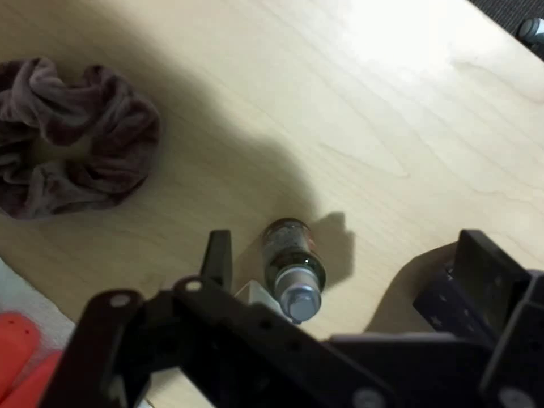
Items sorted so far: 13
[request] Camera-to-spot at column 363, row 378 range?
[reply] The depth is 7.4 centimetres.
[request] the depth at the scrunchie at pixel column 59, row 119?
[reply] I'd estimate 18.8 centimetres.
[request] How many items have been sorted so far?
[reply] Thus far, 13 items have been sorted.
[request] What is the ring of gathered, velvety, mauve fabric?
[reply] It is a scrunchie.
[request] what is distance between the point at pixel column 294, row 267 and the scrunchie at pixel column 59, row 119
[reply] roughly 12.6 centimetres
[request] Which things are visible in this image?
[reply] A velvet scrunchie, a small dark bottle with a silver cap, a dark patterned object, part of a red object on pale cloth, and a black gripper are visible.
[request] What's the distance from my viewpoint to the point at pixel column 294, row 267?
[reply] I'd estimate 18.7 centimetres.
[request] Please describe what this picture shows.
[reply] The picture shows a light wooden surface viewed from above, with several small items resting around a black robotic gripper.
